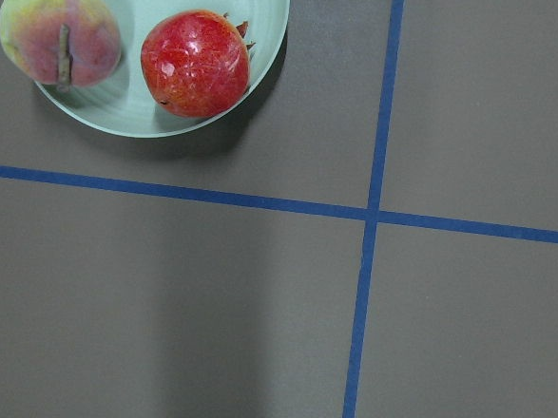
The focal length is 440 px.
What depth does the camera see the surface at [335, 161] at?
=> Roughly 37.4 cm
how far away is the surface at [305, 63] from the camera in this shot
=> Roughly 37.4 cm
Give me the depth of the surface at [350, 322].
=> Roughly 37.4 cm
Could you tell me how far apart the surface at [491, 83] and the surface at [309, 125] really are?
=> Roughly 15.9 cm
